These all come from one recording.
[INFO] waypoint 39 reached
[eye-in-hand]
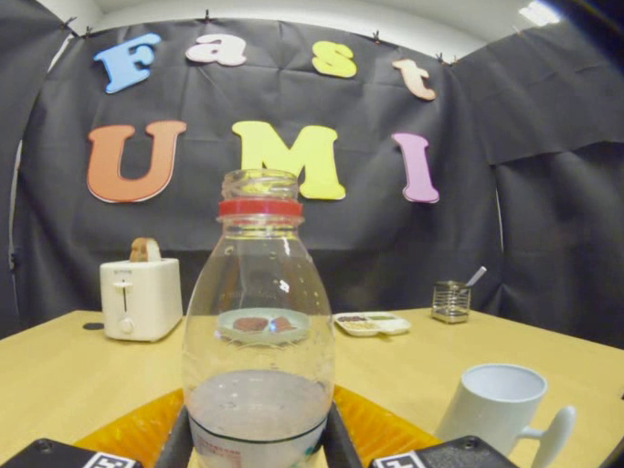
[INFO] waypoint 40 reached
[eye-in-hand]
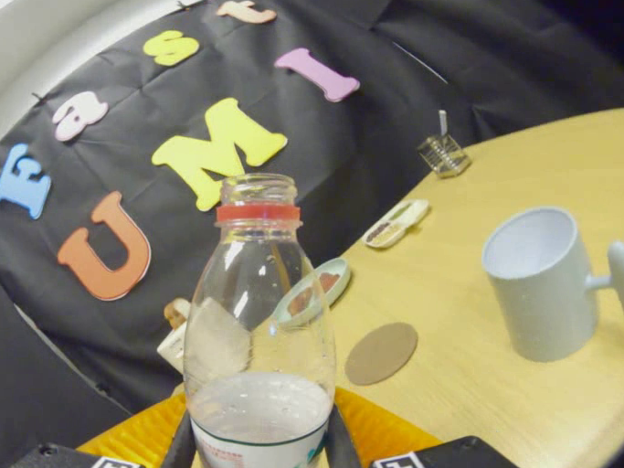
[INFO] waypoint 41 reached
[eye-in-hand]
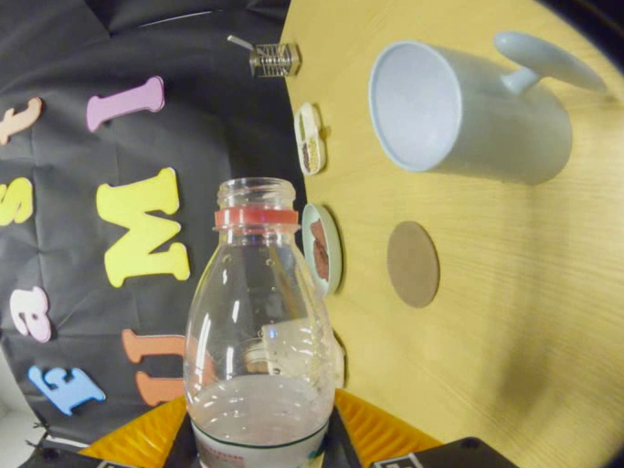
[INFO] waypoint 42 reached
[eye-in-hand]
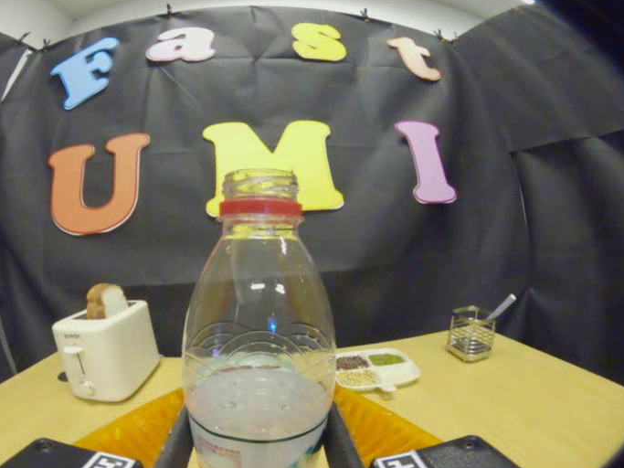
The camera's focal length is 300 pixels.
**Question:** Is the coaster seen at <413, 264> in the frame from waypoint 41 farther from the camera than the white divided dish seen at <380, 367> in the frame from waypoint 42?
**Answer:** no

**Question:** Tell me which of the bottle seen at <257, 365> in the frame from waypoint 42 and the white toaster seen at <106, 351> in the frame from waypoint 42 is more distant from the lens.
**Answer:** white toaster

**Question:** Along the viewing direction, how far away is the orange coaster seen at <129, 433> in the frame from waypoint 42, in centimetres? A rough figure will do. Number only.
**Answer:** 7

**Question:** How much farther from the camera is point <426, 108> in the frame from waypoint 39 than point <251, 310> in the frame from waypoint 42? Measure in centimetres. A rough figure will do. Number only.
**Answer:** 102

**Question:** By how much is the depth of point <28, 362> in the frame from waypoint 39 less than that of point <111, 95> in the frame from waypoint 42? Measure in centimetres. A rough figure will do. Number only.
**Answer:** 44

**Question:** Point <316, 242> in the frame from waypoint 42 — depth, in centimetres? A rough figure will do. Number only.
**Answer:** 74

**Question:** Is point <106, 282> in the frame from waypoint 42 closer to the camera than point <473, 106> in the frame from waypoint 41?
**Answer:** no

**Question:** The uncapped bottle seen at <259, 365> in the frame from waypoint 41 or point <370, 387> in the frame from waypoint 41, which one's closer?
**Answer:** uncapped bottle seen at <259, 365> in the frame from waypoint 41

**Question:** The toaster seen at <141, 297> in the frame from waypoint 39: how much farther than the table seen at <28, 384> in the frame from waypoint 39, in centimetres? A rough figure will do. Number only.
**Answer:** 26

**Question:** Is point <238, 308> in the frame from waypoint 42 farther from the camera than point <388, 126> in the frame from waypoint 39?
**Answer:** no

